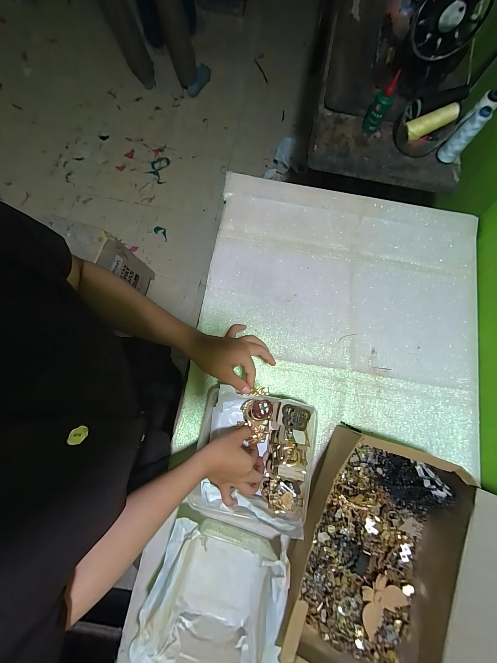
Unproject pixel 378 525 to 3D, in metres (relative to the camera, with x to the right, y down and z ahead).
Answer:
(0.232, 0.345, 0.437)

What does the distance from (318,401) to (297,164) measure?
1308 mm

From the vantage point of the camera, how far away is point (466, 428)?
47.8 cm

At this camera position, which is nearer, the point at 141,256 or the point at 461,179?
the point at 461,179

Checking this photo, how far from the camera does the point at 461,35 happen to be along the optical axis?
0.490 m

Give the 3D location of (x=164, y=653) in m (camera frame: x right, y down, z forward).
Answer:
(-0.119, 0.457, 0.349)

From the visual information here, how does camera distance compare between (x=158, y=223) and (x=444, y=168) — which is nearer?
(x=444, y=168)

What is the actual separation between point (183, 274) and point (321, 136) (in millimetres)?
904

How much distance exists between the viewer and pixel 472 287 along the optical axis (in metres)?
0.533

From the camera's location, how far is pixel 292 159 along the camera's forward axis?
1320 mm

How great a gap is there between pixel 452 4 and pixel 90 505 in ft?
3.029

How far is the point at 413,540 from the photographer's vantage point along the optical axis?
1.416 ft

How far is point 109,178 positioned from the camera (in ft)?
4.625

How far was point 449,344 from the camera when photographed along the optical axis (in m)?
0.514

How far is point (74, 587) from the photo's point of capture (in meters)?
0.236

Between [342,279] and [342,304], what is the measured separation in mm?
59

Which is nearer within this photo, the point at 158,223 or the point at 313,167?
the point at 313,167

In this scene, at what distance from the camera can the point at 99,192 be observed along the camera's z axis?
1410mm

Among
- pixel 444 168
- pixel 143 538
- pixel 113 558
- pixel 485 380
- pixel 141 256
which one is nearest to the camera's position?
pixel 113 558

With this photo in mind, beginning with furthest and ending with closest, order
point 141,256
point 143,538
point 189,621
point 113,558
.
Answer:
point 141,256, point 189,621, point 143,538, point 113,558

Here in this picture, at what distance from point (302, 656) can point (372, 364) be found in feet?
1.493

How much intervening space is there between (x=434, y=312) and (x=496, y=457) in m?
0.286

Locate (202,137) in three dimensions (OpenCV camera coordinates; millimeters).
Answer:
(-283, -1181, 1501)
